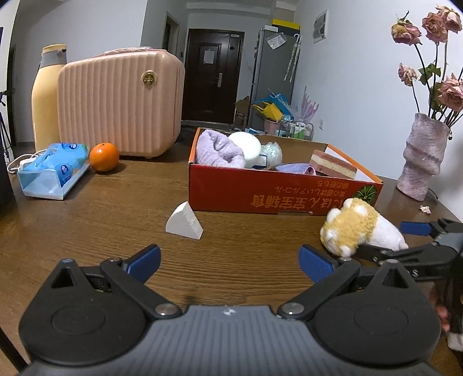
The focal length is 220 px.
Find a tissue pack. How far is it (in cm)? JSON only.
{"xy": [55, 168], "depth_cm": 25.5}
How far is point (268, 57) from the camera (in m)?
2.463
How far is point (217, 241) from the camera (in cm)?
25.5
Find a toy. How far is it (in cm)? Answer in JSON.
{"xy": [359, 228], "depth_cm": 22.2}
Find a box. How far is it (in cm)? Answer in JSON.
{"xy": [275, 190], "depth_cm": 29.6}
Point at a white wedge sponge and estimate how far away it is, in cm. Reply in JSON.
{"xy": [185, 221], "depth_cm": 24.5}
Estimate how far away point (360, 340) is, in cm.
3.9
